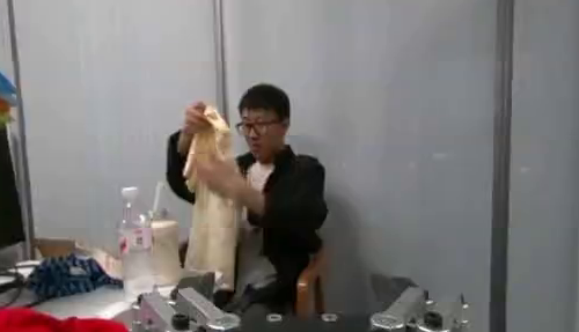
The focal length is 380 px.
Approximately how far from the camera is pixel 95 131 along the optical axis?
2.092 metres

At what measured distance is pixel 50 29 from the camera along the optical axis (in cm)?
213.2

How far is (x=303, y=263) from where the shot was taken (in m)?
1.191

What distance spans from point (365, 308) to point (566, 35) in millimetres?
1442

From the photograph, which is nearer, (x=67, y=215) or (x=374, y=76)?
(x=374, y=76)

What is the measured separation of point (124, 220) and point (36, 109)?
1936 mm

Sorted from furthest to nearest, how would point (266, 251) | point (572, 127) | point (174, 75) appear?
point (174, 75)
point (572, 127)
point (266, 251)

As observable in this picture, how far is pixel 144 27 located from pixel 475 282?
2.052 metres

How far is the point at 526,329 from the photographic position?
1.671 metres

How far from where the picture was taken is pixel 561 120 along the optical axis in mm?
1630

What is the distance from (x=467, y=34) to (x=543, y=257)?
1012 millimetres

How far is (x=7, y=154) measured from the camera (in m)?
0.852

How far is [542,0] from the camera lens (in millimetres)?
1638

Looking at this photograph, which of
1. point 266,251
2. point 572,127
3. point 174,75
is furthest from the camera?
point 174,75

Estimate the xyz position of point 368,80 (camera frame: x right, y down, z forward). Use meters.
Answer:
(0.361, -0.390, 1.790)

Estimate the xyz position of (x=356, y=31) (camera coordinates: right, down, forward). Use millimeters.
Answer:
(303, -613, 1798)

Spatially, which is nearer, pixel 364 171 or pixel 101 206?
pixel 364 171

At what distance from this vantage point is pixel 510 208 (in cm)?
167.6

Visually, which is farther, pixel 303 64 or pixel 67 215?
pixel 67 215

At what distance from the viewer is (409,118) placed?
69.17 inches

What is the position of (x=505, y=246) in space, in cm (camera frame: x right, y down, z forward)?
(93.6, 35.3, 167.5)

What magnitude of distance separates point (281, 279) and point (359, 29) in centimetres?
121.7

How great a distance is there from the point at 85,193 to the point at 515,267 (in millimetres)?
2216
